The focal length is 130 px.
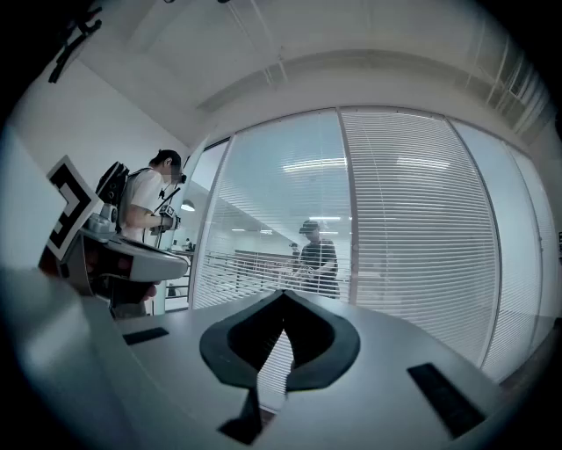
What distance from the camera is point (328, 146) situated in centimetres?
81.0

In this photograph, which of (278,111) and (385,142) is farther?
(278,111)

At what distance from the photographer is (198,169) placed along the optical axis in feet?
4.418

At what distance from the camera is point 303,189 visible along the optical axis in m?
0.780

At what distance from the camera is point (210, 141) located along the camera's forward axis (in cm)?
134.5

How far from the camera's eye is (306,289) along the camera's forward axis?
616mm

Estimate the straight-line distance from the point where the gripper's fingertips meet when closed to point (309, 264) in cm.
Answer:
58.4

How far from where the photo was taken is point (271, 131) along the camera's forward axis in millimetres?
1058

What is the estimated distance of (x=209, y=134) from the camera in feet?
4.470

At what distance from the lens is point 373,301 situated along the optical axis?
1.604 ft

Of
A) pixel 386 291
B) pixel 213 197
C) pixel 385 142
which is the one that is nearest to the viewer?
pixel 386 291

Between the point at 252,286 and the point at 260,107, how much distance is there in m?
1.612

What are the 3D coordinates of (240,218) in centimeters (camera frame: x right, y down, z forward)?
(-28.3, -3.4, 87.7)

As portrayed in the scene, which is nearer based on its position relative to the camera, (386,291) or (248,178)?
(386,291)

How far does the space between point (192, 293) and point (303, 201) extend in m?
1.048

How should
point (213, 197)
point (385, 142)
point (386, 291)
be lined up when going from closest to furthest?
point (386, 291), point (385, 142), point (213, 197)

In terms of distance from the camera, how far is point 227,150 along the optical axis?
117.2 centimetres

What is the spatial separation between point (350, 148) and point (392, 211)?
483 millimetres

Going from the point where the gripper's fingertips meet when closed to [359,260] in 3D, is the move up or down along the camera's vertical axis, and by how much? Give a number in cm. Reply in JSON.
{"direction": "down", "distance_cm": 12.2}

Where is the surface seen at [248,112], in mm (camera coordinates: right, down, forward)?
(-363, -1197, 1158)

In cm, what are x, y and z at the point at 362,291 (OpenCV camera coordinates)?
(37.2, 31.5, 52.0)

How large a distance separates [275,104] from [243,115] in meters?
0.369

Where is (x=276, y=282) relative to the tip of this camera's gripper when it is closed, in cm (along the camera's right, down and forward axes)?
(-2.3, 26.5, 56.9)

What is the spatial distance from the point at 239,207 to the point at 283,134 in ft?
2.365

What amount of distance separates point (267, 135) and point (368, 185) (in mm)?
930

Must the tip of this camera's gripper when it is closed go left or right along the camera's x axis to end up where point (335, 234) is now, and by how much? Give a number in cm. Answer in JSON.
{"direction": "right", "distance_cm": 27.7}
